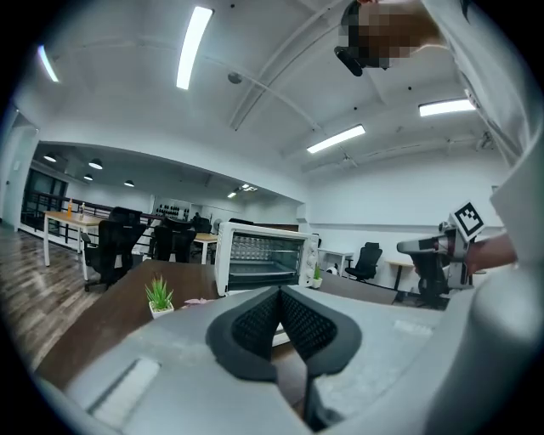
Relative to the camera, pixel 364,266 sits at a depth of 2.20m.
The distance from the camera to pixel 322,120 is 2.11m.
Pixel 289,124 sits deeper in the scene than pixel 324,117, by 0.39m.
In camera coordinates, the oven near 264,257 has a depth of 0.71m.
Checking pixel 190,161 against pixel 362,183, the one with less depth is pixel 190,161.
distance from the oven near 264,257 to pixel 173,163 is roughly 2.86m
